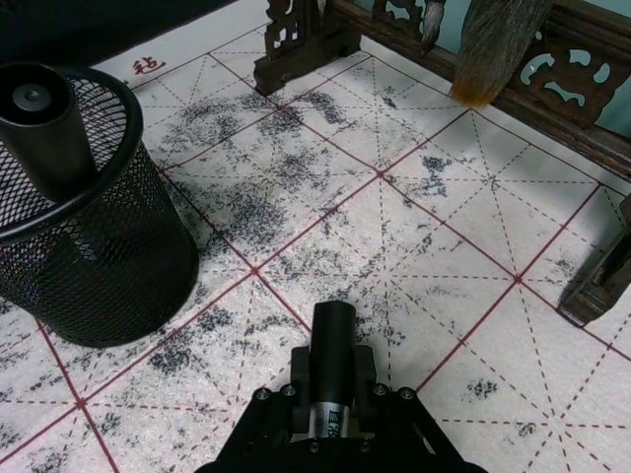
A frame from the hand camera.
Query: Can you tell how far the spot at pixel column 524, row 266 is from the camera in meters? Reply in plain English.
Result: Measured from the camera, the spot at pixel column 524, row 266 is 0.212m away.
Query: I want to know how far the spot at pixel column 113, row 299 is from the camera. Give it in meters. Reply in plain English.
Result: The distance between the camera and the spot at pixel column 113, row 299 comes out to 0.166m.
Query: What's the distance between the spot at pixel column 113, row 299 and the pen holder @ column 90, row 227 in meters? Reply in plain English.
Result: Measured in 3D, the distance from the spot at pixel column 113, row 299 to the pen holder @ column 90, row 227 is 0.044m.
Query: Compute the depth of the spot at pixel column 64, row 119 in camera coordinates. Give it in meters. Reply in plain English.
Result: The spot at pixel column 64, row 119 is at a depth of 0.100m.
